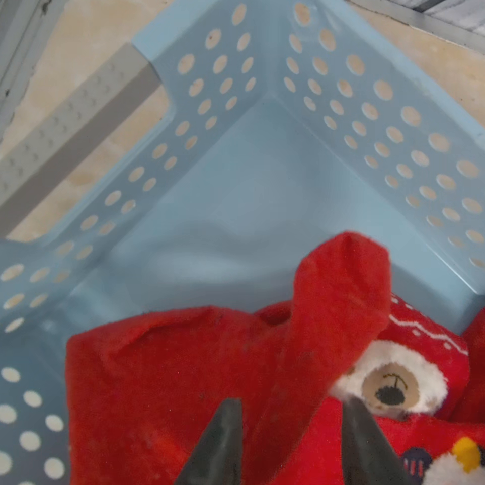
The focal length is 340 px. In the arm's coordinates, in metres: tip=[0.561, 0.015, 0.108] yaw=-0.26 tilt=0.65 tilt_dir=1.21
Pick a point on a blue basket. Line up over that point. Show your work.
Blue basket: pixel (308, 139)
Where the gripper would land: (279, 391)
Error right in the image ≈ 0.022 m
Error up in the image ≈ 0.108 m
Image right, in the arm's axes = (cos(yaw), sin(yaw)) = (cos(-0.26), sin(-0.26)) = (0.966, -0.257)
Image up, in the arm's axes = (-sin(yaw), cos(yaw)) = (0.257, 0.966)
Move = error right × image right + error up × image up = 0.022 × (0.966, -0.257) + 0.108 × (0.257, 0.966) = (0.049, 0.099) m
Goal = tip + move = (0.561, 0.015) + (0.049, 0.099) = (0.610, 0.114) m
Distance to move = √(0.049² + 0.099²) = 0.110 m
Lined up already (within 0.02 m)? 0.110 ≥ 0.02, so no
